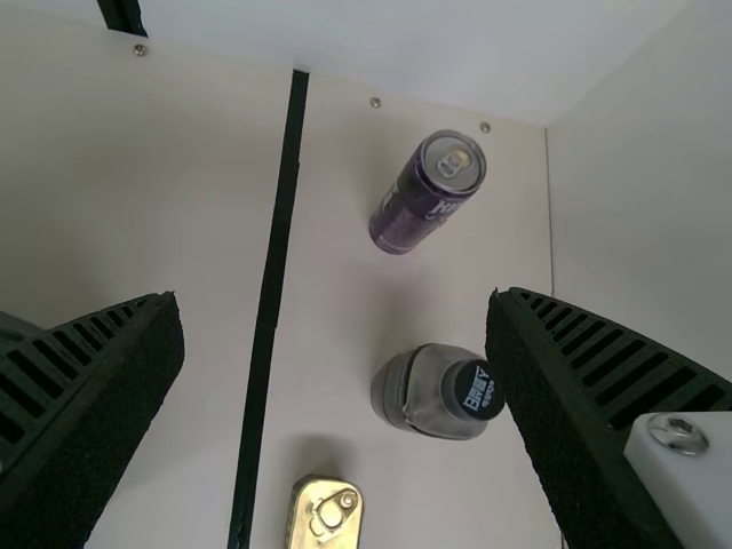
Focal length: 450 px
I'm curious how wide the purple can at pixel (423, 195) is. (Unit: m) approximately 0.053 m
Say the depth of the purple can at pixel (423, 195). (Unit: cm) approximately 34.9 cm
